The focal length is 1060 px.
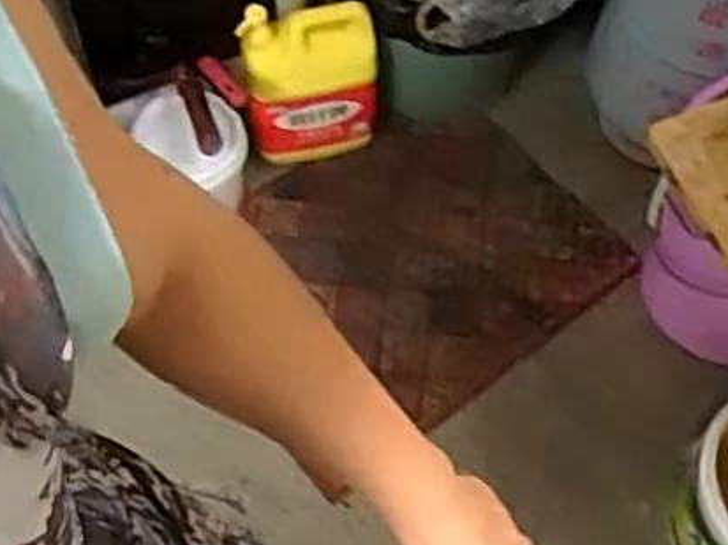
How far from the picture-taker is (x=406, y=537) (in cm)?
54.3

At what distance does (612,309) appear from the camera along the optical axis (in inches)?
62.89

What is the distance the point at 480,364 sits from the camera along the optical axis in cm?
153.9

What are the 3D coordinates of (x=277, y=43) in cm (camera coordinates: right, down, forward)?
(-12.2, -32.4, 151.8)

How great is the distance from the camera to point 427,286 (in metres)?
1.615

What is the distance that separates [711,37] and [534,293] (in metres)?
0.445

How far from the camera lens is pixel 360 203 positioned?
169.8 centimetres

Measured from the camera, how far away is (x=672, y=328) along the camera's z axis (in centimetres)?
150.6

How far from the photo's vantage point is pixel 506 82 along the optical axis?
173.7 centimetres

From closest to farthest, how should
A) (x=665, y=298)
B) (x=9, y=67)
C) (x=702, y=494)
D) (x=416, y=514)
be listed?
1. (x=9, y=67)
2. (x=416, y=514)
3. (x=702, y=494)
4. (x=665, y=298)

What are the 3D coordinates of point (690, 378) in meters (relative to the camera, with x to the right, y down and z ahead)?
(0.474, 0.154, 1.537)

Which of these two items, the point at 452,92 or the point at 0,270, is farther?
the point at 452,92

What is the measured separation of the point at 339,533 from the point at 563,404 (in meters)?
0.385

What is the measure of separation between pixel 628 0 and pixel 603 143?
0.293 metres

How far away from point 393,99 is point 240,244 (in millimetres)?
1351

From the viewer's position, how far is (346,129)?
64.27 inches

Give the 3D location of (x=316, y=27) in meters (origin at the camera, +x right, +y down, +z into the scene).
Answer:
(-0.068, -0.350, 1.537)

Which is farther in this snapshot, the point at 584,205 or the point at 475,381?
the point at 584,205

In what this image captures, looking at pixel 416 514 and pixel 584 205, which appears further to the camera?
pixel 584 205

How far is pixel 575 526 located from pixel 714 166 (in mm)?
529

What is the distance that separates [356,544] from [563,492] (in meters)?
0.305

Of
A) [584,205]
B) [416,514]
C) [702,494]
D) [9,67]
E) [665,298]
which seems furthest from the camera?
[584,205]

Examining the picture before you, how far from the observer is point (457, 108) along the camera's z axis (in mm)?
1763
